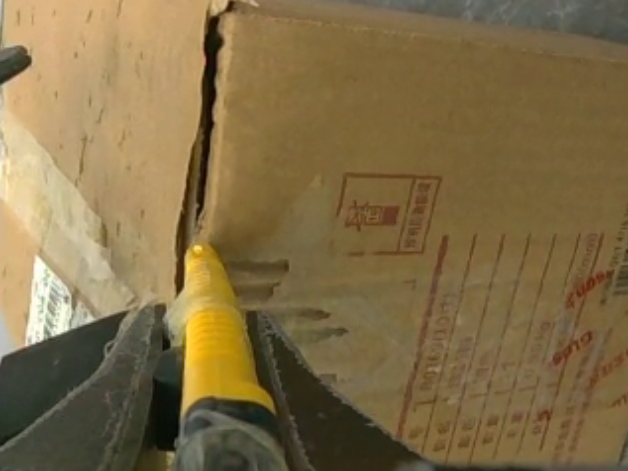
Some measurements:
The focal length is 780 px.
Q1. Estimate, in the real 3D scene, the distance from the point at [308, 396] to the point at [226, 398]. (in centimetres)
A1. 1.3 centimetres

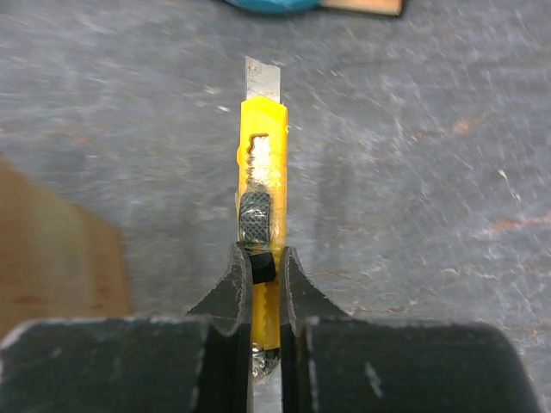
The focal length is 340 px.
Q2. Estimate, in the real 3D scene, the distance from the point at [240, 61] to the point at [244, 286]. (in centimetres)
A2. 30.1 centimetres

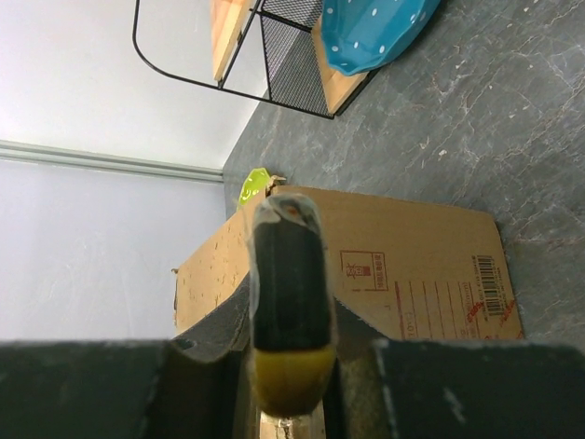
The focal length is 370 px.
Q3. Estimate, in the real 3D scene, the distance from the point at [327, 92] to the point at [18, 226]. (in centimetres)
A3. 69.6 centimetres

